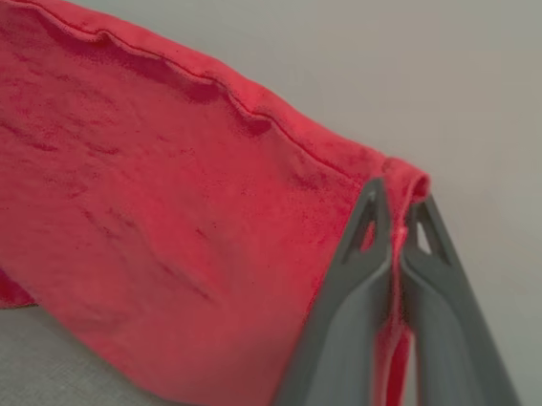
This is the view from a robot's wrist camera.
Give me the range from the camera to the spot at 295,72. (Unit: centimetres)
About 34.4 centimetres

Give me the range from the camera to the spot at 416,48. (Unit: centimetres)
About 27.9 centimetres

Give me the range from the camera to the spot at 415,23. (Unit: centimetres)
About 27.0 centimetres

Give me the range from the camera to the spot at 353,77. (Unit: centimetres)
About 31.9 centimetres

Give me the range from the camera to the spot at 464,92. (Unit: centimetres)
About 27.7 centimetres

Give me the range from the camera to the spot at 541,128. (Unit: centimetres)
About 26.1 centimetres

